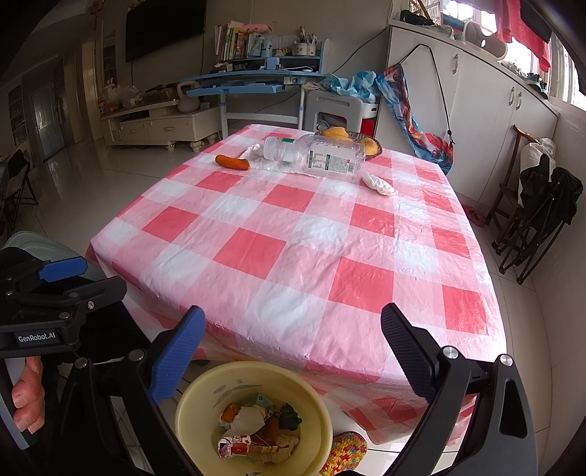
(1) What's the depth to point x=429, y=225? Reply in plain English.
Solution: Point x=429, y=225 has a depth from the camera of 261 mm.
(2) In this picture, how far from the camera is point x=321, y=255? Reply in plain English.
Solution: Relative to the camera, point x=321, y=255 sits at a depth of 213 mm.
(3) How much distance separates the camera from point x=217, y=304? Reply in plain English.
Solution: Point x=217, y=304 has a depth from the camera of 167 mm.
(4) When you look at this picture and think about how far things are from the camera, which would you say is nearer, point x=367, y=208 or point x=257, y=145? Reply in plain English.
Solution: Depth-wise, of point x=367, y=208 and point x=257, y=145, the nearer is point x=367, y=208.
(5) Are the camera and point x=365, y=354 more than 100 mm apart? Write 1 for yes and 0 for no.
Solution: 1
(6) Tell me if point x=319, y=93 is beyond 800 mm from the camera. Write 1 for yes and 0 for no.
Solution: 1
